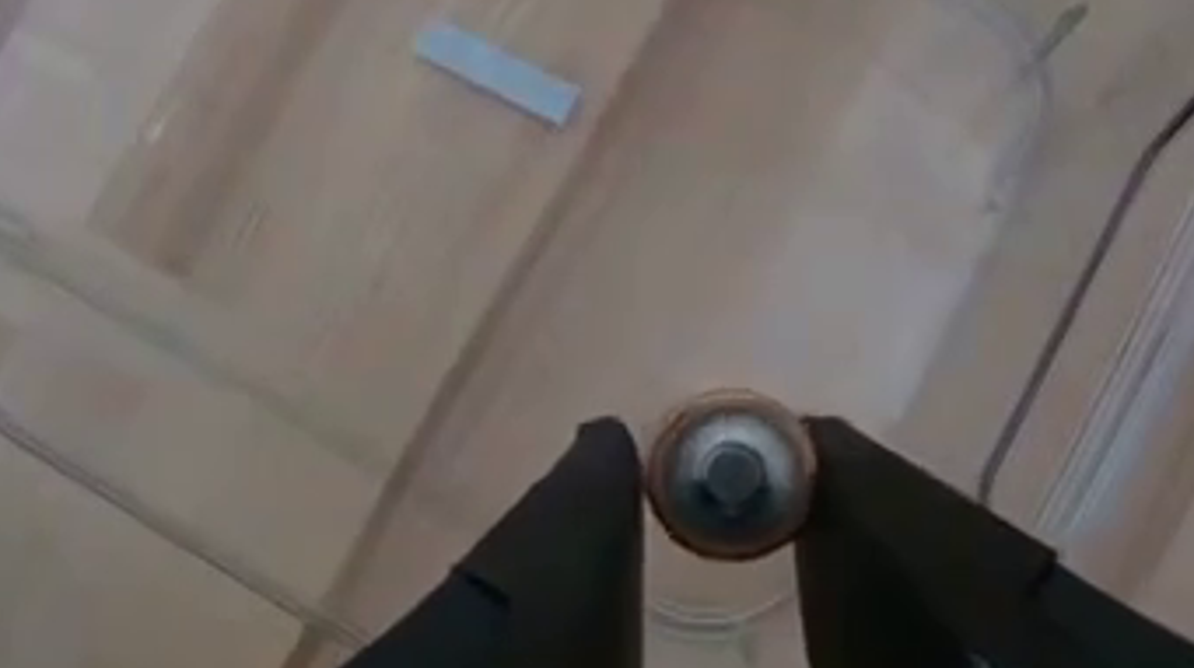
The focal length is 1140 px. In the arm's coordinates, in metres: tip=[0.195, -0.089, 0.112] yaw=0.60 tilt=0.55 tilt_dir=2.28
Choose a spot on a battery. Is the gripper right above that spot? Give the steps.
Battery: at (730, 473)
Going straight down, the gripper lands at: (697, 476)
Error right in the image ≈ 0.002 m
Error up in the image ≈ 0.000 m
Image right, in the arm's axes = (cos(yaw), sin(yaw)) = (cos(0.60), sin(0.60)) = (0.825, 0.565)
Image up, in the arm's axes = (-sin(yaw), cos(yaw)) = (-0.565, 0.825)
Move = error right * image right + error up * image up = 0.002 * (0.825, 0.565) + 0.000 * (-0.565, 0.825) = (0.002, 0.001) m
New position = tip + move = (0.195, -0.089) + (0.002, 0.001) = (0.197, -0.088) m
Length of the move = sqrt(0.002^2 + 0.001^2) = 0.002 m
Lined up (within 0.02 m)? 0.002 < 0.02, so yes
